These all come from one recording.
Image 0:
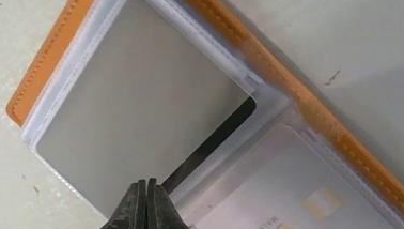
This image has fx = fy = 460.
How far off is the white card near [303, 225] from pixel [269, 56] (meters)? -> About 0.06 metres.
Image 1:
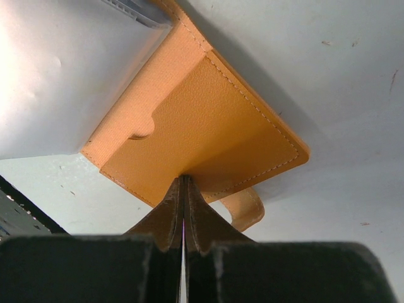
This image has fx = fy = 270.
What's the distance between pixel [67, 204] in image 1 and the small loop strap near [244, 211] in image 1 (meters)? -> About 0.14 metres.
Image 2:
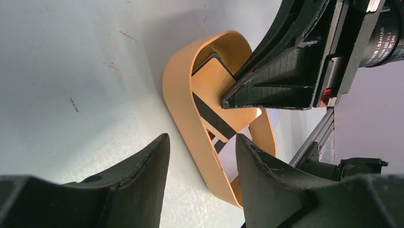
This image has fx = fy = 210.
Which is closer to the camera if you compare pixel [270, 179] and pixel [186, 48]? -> Pixel [270, 179].
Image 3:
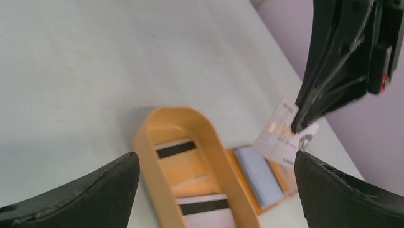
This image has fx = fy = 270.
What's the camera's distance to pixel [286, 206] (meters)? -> About 0.41 metres.
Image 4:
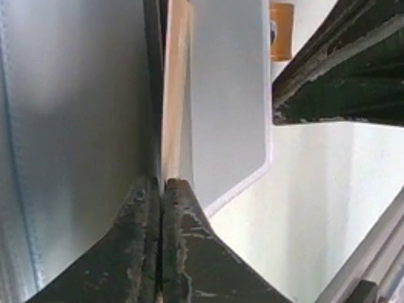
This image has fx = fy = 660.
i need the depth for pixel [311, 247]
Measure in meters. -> About 0.35 metres.
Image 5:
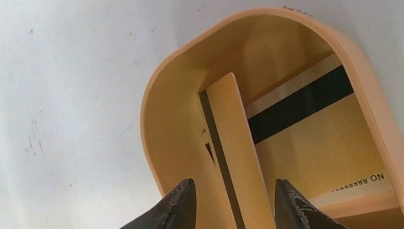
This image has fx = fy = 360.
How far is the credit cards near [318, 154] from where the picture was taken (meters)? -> About 0.16 metres.
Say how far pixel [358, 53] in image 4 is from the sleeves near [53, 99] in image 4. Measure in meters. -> About 0.12 metres.
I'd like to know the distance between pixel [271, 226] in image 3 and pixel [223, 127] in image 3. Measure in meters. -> About 0.16 metres.
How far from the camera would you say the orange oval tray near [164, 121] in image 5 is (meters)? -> About 0.18 metres.
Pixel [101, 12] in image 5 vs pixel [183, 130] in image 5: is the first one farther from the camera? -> Yes.
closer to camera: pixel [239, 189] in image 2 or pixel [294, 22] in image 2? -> Pixel [294, 22] in image 2.
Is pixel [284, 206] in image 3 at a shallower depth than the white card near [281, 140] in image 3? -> No.
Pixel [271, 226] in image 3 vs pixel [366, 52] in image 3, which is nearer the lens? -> Pixel [366, 52] in image 3.
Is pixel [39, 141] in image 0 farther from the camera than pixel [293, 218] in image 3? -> No.
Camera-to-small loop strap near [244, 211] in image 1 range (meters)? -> About 0.15 metres.
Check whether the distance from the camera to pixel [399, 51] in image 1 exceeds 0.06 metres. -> Yes.
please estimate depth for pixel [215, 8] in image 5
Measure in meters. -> About 0.19 metres.
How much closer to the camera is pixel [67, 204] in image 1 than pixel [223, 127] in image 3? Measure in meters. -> 0.22 metres.
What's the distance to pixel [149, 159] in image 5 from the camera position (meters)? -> About 0.17 metres.
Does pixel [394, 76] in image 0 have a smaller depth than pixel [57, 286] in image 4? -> No.
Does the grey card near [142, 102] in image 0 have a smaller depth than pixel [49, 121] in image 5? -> Yes.
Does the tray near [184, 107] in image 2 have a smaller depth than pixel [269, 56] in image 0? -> No.
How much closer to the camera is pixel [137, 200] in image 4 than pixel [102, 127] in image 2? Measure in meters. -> 0.03 metres.
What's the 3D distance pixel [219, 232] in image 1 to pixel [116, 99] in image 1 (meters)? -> About 0.08 metres.
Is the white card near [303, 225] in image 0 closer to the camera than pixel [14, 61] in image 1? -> No.
